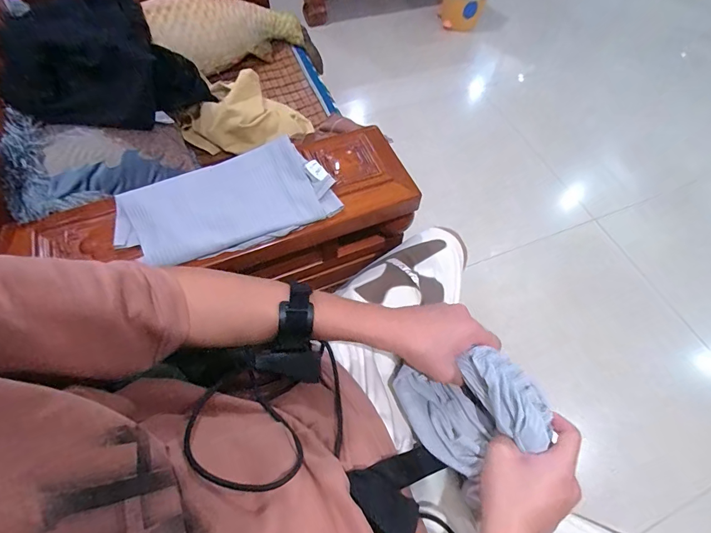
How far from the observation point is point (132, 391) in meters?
0.369

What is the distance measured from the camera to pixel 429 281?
0.612 metres

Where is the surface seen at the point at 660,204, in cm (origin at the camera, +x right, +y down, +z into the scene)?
(171.1, -34.8, 216.4)

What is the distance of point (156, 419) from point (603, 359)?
47.19 inches

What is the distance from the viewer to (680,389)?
1072mm

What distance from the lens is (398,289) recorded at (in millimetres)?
576

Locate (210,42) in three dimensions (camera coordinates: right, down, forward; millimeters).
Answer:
(-344, -531, 913)

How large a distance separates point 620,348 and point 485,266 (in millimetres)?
449

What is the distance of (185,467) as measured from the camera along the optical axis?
311 mm

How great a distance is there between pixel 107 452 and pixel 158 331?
0.121 metres

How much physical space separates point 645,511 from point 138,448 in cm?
113.9

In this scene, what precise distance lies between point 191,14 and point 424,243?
783 millimetres

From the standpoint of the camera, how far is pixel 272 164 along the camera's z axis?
56.4 cm

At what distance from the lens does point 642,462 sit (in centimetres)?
96.0

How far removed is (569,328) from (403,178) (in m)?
0.887

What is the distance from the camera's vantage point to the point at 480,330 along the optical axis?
0.435 metres

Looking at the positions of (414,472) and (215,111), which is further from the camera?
(215,111)

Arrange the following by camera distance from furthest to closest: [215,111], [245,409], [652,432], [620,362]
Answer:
[620,362], [652,432], [215,111], [245,409]

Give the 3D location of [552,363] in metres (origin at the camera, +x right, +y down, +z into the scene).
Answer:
(0.570, 0.281, 1.116)

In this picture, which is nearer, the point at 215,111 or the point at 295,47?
the point at 215,111

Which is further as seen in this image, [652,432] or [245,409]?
[652,432]

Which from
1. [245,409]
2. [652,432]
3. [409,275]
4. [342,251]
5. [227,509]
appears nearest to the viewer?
[227,509]

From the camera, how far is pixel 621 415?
1037 mm
